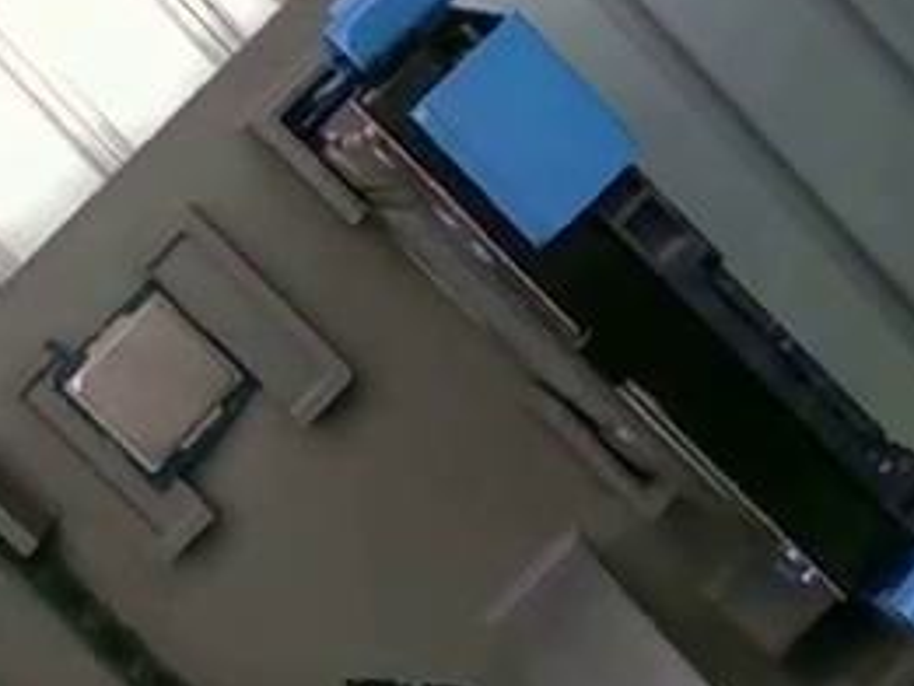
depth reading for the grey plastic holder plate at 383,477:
34.2 centimetres
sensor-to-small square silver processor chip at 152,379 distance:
33.2 centimetres
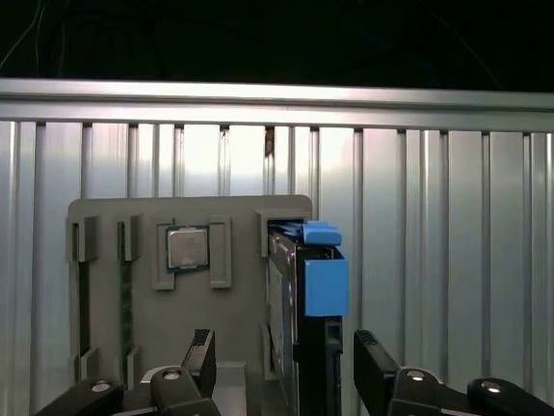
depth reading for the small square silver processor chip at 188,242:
31.6 centimetres
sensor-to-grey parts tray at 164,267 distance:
31.5 centimetres
